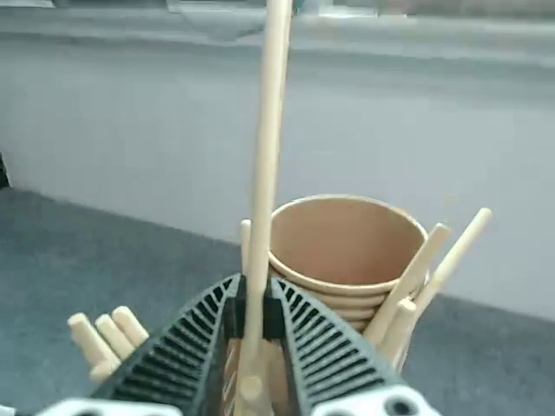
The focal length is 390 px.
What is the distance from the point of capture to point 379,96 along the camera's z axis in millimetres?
391

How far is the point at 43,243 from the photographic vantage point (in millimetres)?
490

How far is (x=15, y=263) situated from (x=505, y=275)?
540 millimetres

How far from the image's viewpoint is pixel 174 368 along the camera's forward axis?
0.086 meters

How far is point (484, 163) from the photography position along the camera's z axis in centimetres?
37.4

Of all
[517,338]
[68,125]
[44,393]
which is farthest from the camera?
[68,125]

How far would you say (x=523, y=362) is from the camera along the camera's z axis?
1.218 feet

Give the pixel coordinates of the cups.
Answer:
(348,251)

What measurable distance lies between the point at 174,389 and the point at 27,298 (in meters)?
0.403

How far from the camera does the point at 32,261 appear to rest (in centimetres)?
45.4

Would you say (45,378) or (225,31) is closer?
(45,378)

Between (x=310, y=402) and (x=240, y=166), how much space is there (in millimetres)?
437

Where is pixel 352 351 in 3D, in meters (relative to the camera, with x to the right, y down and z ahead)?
(0.015, 0.033, 0.091)

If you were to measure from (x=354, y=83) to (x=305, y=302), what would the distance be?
0.331m

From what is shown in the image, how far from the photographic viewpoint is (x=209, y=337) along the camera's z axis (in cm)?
9.6

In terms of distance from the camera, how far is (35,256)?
46.4cm

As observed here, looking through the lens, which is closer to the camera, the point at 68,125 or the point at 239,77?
the point at 239,77

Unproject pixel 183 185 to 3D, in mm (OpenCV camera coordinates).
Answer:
(-150, -32, 551)

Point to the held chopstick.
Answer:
(269,164)
